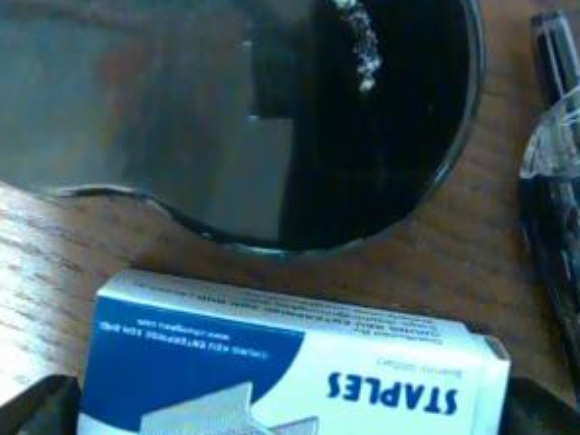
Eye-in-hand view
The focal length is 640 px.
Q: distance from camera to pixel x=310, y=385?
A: About 8.3 cm
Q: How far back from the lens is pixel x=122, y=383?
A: About 8.4 cm
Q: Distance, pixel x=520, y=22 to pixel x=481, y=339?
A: About 4.4 cm
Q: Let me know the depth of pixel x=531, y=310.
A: About 9.5 cm
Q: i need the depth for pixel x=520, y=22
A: About 8.6 cm
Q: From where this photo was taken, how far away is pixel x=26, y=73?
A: About 7.5 cm
